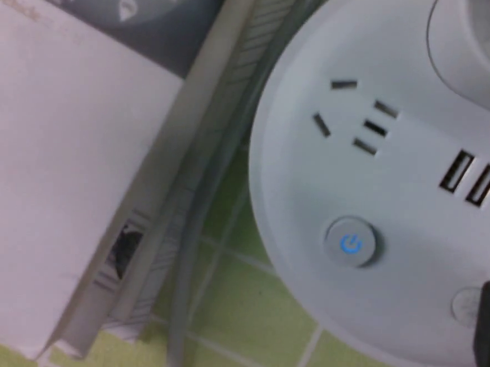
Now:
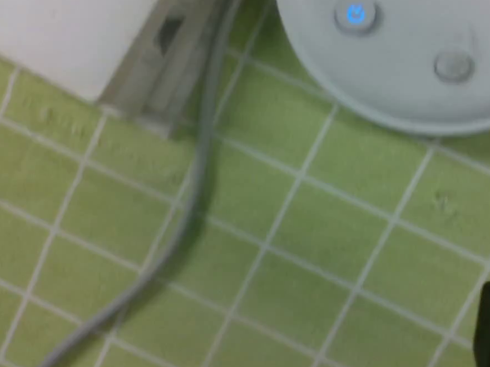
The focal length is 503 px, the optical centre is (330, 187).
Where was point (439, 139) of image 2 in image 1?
hidden
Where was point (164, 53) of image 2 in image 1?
[121, 273]
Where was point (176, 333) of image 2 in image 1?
out of view
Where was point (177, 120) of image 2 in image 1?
[146, 319]
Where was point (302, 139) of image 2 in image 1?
[293, 340]
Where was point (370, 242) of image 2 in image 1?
out of view
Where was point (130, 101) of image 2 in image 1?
[82, 335]
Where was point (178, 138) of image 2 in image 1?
[148, 337]
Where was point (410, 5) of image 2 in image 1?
[418, 233]
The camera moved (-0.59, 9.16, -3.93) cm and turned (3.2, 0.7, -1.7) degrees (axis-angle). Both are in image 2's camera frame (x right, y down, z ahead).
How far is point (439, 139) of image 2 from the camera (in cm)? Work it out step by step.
In image 1: hidden, so can't triangulate
Depth by eye: about 22.7 cm
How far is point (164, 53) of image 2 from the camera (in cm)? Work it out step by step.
In image 1: (121, 273)
Lens distortion: small
Without the rotation = (121, 273) rotated by (-3.2, -0.7, 1.7) degrees = (108, 296)
Disparity in y = 296 - 53 = 243 px
Pixels from centre = 296 - 187 = 109 px
Depth = (focal length * move down - pixels from centre * move ahead) / disparity = (503 * 9.16 - 109 * (-3.93)) / 243 = (4607.48 - (-428.37)) / 243 = 5035.85 / 243 = 20.7 cm
